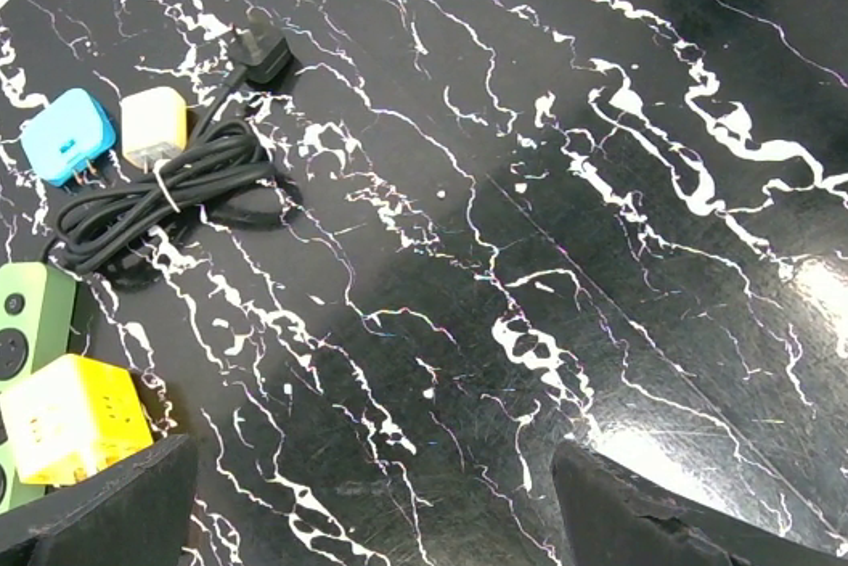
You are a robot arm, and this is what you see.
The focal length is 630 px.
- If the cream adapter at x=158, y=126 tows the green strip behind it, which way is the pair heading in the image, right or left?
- right
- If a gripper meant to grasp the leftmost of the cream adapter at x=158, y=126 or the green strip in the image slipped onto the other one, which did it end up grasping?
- the cream adapter
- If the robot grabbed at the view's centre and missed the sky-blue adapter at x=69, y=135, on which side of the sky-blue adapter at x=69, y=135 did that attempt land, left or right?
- right
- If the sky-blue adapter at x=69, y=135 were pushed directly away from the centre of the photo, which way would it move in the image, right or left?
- left
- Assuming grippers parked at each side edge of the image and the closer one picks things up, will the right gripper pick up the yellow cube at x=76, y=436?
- no
